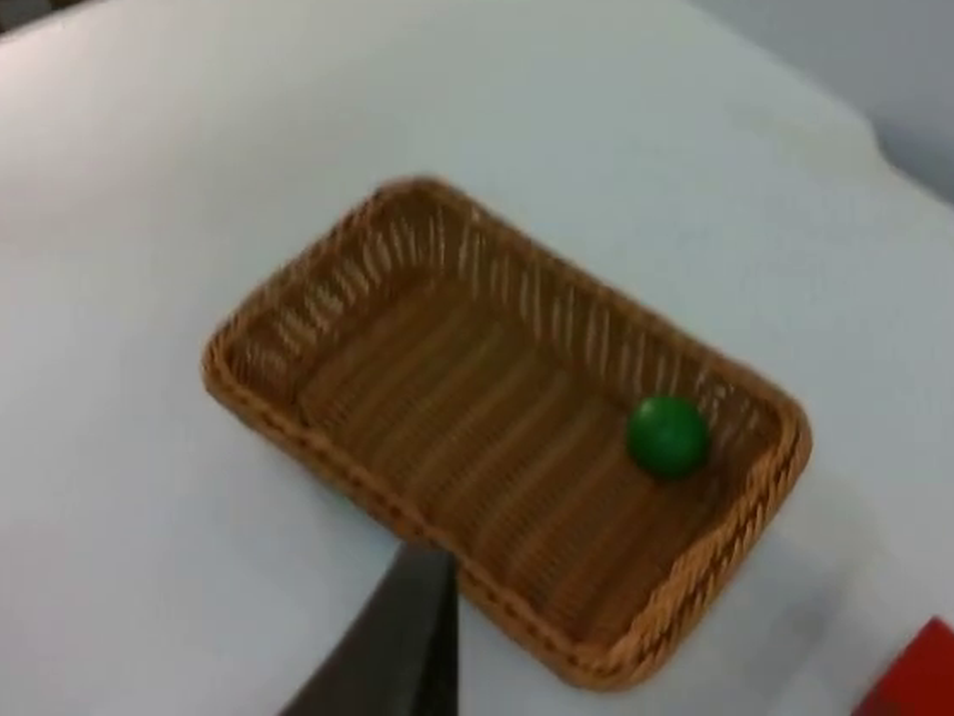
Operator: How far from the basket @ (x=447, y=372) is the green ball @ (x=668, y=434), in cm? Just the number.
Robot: 14.4
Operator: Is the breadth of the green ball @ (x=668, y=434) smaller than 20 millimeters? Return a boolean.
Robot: False
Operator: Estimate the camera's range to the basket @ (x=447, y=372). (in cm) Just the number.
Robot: 62.5
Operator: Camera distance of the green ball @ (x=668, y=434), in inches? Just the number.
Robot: 21.8
